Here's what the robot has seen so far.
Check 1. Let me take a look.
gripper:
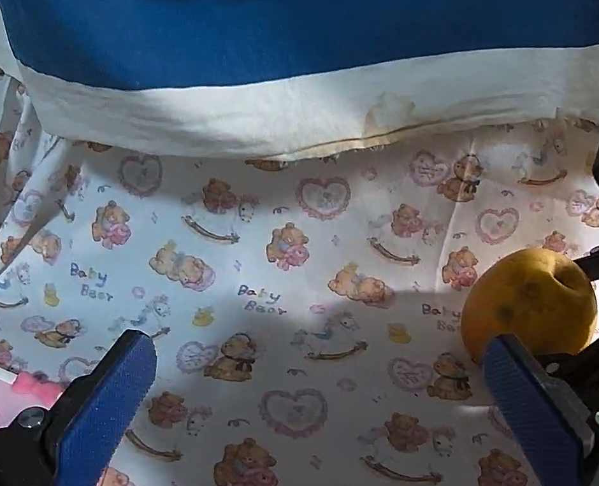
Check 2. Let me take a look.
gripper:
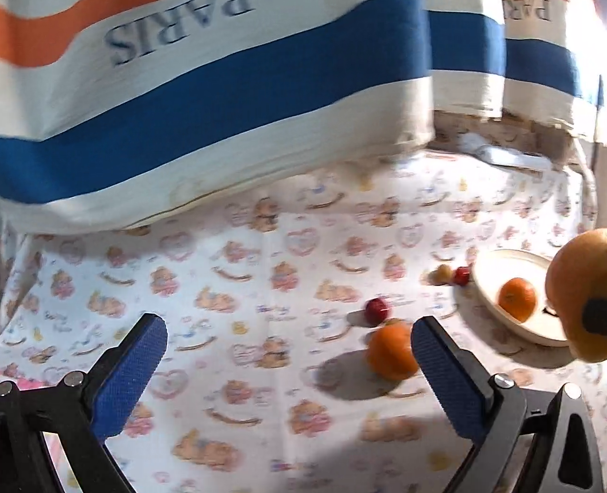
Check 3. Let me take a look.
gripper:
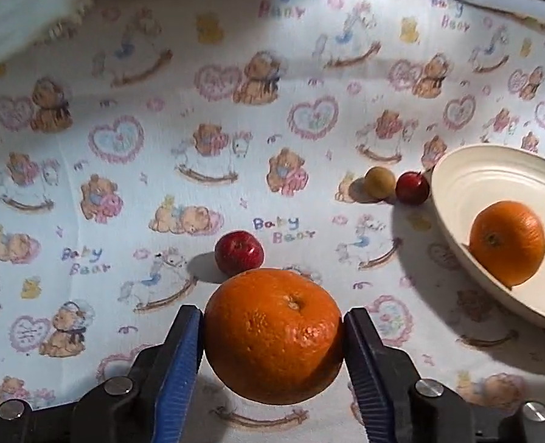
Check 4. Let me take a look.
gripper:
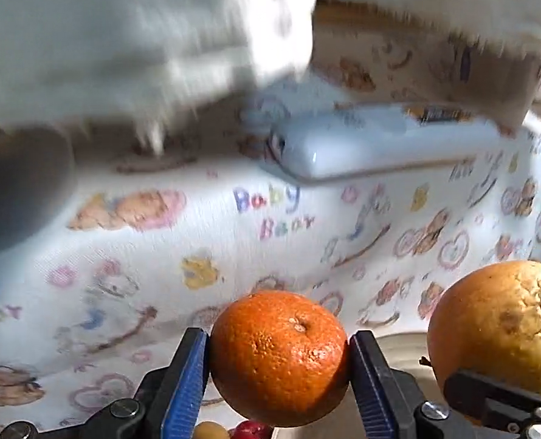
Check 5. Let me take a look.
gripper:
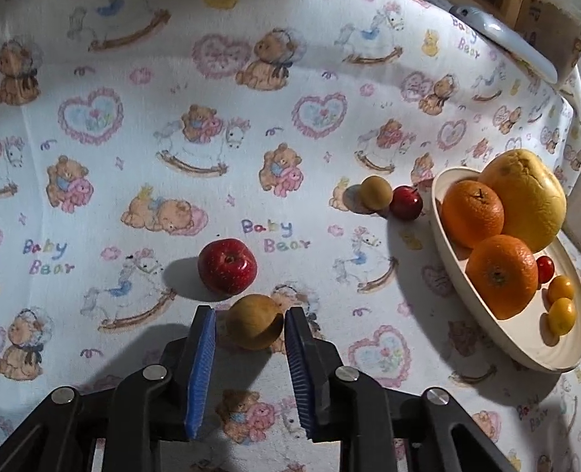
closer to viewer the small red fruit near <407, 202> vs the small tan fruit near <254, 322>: small tan fruit
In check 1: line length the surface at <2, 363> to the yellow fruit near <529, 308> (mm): 323
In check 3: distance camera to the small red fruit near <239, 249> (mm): 205
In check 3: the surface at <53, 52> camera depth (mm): 170
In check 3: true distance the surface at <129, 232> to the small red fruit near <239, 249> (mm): 83
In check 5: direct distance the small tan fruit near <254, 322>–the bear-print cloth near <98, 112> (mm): 128
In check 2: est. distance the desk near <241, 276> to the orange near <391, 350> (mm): 175
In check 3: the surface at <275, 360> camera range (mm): 104
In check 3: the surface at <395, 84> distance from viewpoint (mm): 245
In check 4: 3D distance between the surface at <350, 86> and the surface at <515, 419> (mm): 236
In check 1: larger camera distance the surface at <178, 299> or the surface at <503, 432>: surface at <178, 299>
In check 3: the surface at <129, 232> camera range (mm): 236
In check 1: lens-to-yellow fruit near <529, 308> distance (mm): 183
